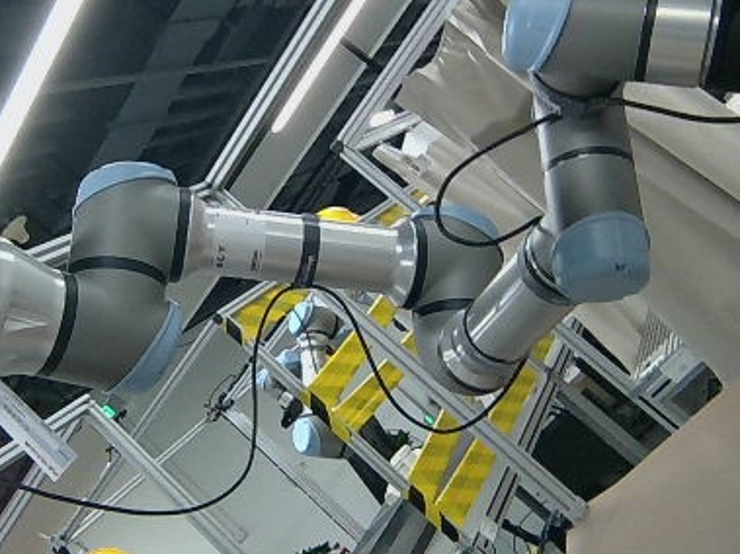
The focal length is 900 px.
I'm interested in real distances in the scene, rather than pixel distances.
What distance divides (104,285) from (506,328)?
1.410 ft

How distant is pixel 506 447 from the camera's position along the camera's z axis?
1667 mm

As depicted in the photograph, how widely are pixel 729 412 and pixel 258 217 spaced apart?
30.85 inches

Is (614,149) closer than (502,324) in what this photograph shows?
Yes

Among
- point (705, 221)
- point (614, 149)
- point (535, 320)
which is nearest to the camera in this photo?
point (614, 149)

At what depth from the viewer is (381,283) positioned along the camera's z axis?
1177mm

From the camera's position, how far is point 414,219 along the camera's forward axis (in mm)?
1195

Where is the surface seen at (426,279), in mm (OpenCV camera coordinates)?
(71, 3, 1167)

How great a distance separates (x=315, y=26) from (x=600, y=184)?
0.883 meters

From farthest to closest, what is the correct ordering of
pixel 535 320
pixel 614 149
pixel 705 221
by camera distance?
pixel 705 221, pixel 535 320, pixel 614 149

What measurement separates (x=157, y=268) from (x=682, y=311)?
140.7 centimetres

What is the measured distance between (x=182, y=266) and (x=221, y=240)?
64 mm

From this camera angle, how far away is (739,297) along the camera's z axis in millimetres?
2023

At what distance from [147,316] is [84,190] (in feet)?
0.629

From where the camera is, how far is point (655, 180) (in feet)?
6.432

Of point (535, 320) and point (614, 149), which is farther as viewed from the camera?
point (535, 320)

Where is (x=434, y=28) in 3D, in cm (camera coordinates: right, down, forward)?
(15.0, -57.9, 209.1)

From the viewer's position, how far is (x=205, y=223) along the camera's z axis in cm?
107.2

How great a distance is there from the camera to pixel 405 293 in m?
1.165

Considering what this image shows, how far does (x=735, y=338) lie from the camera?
2.044 m

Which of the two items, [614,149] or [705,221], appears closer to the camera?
[614,149]

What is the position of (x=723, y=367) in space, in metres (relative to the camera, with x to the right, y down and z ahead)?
(0.761, 0.193, 2.061)

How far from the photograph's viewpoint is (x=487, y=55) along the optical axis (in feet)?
6.687
